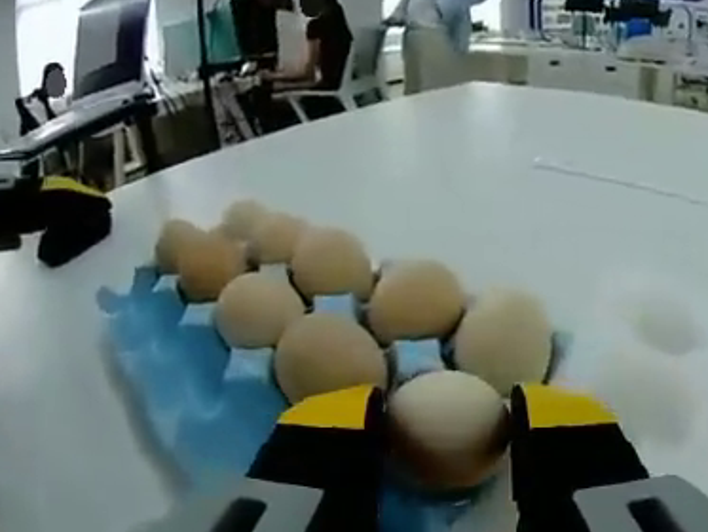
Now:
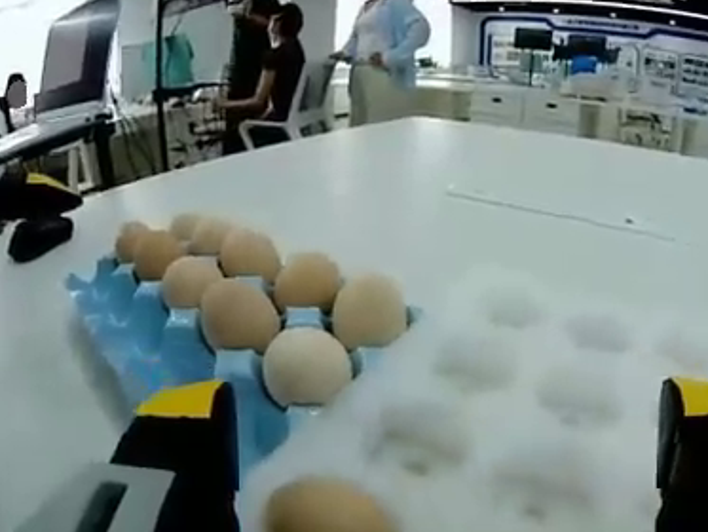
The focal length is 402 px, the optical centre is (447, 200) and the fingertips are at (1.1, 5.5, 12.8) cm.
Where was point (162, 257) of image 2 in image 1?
[215, 267]
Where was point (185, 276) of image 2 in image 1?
[247, 299]
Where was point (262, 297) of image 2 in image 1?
[357, 328]
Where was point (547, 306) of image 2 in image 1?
[704, 321]
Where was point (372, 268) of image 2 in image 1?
[501, 278]
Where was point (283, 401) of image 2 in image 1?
[418, 491]
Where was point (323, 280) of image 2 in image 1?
[440, 299]
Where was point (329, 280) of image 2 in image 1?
[448, 299]
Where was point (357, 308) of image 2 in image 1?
[493, 341]
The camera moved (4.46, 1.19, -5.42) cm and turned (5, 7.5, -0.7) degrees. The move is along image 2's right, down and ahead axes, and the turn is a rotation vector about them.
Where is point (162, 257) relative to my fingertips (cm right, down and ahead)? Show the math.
In image 1: (215, 267)
Lens distortion: too large to triangulate
Depth by eye: about 21.4 cm
Right of the camera: about -18.7 cm
Down from the camera: about 3.8 cm
Offset = (right, down, depth) - fingertips = (-18.7, 3.8, 21.4) - (1.1, 5.5, 12.8) = (-19.8, -1.7, 8.6) cm
If I closed now, would that point be between the fingertips? no
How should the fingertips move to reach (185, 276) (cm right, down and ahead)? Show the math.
In image 1: (247, 299)
Lens distortion: large, but it mostly cancels out here
With the camera's turn undone = (247, 299) rotated by (-5, -7.5, 0.7) degrees = (168, 344)
Disparity in y = 344 - 276 = 68 px
Pixels from centre = 344 - 200 = 144 px
Depth = (focal length * move down - pixels from centre * move ahead) / disparity = (402 * 1.19 - 144 * (-5.42)) / 68 = (478.38 - (-780.48)) / 68 = 1258.86 / 68 = 18.5 cm
Right of the camera: about -14.5 cm
Down from the camera: about 4.2 cm
Offset = (right, down, depth) - fingertips = (-14.5, 4.2, 18.5) - (1.1, 5.5, 12.8) = (-15.6, -1.3, 5.7) cm
If I closed now, would that point be between the fingertips? no
